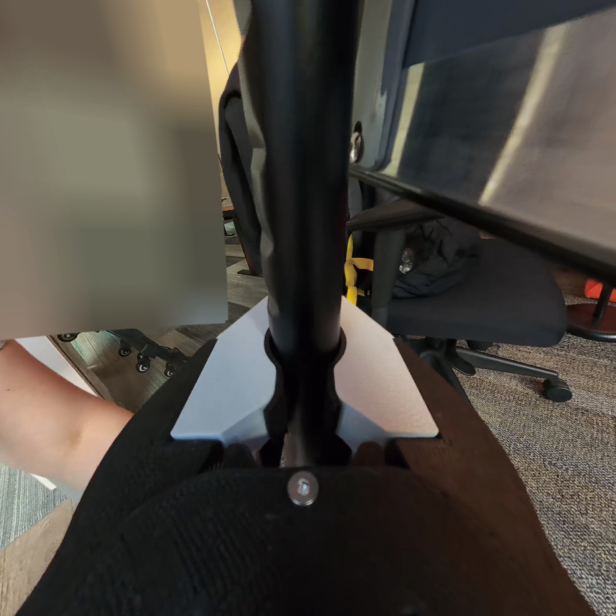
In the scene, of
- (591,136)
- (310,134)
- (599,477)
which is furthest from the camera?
(599,477)

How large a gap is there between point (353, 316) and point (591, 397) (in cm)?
110.6

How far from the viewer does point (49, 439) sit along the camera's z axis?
218mm

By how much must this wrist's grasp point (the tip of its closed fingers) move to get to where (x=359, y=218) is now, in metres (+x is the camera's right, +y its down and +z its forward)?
(0.093, -0.147, 0.307)

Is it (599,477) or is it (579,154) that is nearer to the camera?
(579,154)

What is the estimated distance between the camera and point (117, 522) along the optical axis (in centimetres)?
4.9

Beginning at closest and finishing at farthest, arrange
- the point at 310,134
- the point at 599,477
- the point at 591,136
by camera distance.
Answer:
the point at 591,136
the point at 310,134
the point at 599,477

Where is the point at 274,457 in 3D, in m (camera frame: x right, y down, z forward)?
(-0.012, 0.055, 0.095)

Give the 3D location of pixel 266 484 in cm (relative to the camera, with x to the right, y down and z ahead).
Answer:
(-0.8, 3.5, 5.1)

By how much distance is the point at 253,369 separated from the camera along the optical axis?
8.2cm

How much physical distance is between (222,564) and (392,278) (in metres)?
0.494

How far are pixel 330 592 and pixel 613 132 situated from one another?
0.071m

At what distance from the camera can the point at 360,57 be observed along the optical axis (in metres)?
0.064

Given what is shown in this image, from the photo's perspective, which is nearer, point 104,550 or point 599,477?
point 104,550

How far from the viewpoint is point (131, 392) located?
1.321m

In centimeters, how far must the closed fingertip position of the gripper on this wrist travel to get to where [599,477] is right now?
93.0

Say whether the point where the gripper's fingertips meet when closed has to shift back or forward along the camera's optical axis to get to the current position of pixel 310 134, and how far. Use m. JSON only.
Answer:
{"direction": "back", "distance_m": 0.100}

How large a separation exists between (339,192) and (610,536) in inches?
36.00

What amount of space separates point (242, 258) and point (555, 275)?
9.800ft

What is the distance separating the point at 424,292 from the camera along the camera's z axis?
579 mm

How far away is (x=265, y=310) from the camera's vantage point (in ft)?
0.359

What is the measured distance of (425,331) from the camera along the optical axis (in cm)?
54.2

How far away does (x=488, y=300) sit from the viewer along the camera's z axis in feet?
1.750

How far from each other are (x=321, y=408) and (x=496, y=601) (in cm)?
6.1

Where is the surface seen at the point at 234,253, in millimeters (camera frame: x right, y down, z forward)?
(-1057, -776, 3711)

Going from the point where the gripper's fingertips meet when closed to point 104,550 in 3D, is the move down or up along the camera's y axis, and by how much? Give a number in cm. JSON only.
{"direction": "down", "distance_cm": 5.3}

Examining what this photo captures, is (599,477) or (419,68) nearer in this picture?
(419,68)
